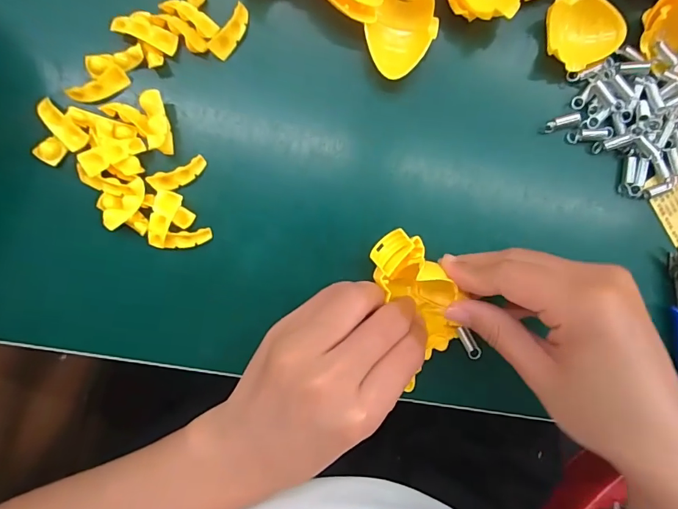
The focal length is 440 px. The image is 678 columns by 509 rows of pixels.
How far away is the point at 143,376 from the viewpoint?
0.476 metres

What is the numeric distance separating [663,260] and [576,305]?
0.141 meters

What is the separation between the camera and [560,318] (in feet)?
0.539

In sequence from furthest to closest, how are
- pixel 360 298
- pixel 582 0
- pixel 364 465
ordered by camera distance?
1. pixel 364 465
2. pixel 582 0
3. pixel 360 298

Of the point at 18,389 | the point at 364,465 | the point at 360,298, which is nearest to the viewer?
the point at 360,298

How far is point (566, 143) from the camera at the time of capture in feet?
0.817

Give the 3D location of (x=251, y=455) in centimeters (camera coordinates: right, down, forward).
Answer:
(-4.0, 9.5, 20.6)

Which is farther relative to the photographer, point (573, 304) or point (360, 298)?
point (360, 298)

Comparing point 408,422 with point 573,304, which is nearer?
point 573,304

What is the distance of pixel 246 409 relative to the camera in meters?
0.207

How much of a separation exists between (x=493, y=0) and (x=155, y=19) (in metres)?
0.176

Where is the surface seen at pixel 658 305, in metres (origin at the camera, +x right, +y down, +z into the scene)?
(0.204, 0.033, 0.251)

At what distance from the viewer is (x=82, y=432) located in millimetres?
438

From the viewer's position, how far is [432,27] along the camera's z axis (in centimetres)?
23.6

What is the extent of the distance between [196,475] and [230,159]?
0.161m

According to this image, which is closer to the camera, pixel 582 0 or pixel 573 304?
pixel 573 304

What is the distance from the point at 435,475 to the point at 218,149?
28.4 cm

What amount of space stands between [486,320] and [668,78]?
184 millimetres

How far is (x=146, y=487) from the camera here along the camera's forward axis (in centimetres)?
22.9

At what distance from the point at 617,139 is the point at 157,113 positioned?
9.90 inches

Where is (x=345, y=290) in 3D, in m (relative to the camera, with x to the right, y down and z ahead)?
(0.004, 0.017, 0.204)

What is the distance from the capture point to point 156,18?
0.241m

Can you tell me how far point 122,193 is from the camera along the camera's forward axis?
0.242 metres
